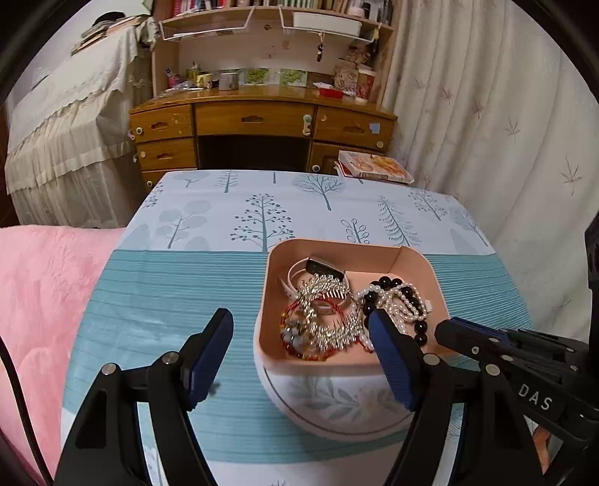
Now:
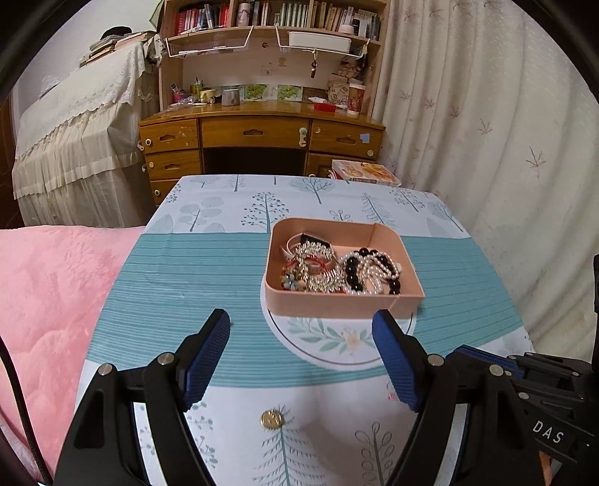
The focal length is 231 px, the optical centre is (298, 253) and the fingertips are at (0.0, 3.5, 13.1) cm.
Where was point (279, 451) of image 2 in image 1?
out of view
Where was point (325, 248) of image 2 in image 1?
[339, 283]
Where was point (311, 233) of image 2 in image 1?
[319, 259]
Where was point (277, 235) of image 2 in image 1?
[275, 261]
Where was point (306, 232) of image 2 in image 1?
[314, 257]
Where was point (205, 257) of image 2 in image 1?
[184, 287]
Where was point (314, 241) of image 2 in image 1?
[324, 272]
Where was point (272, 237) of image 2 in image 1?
[269, 262]
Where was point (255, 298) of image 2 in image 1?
[247, 349]
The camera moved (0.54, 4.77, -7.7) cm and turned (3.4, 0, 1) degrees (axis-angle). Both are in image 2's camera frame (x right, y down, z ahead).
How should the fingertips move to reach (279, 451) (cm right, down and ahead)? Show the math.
Same point in image 1: out of view, so can't triangulate
Estimated depth ≈ 14.6 cm
Right of the camera ≈ -1.6 cm
Down from the camera ≈ 17.4 cm
Offset = (right, down, depth) - fingertips = (-1.6, 17.4, 14.6) - (0.0, 3.5, 13.1) = (-1.6, 13.9, 1.5) cm
Between the fingers? no
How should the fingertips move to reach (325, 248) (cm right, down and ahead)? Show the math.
Same point in image 1: (339, 283)
Lens distortion: small
Corrected for the turn = (339, 283) rotated by (-3.4, 0, -1) degrees = (340, 296)
Disparity in y = 296 - 248 = 48 px
Pixels from centre = 296 - 253 = 43 px
Depth = (focal length · move down - pixels from centre · move ahead) / disparity = (231 · 4.77 - 43 · (-7.7)) / 48 = (1101.87 - (-331.1)) / 48 = 1432.97 / 48 = 29.9 cm
Right of the camera = (x - centre x) · depth / focal length = (325 - 298) · 29.9 / 231 = 3.5 cm
Down from the camera = (y - centre y) · depth / focal length = (248 - 253) · 29.9 / 231 = -0.6 cm
Offset = (right, down, depth) - fingertips = (3.5, -0.6, 29.9) - (0.0, 3.5, 13.1) = (3.5, -4.1, 16.8) cm
Between the fingers? no
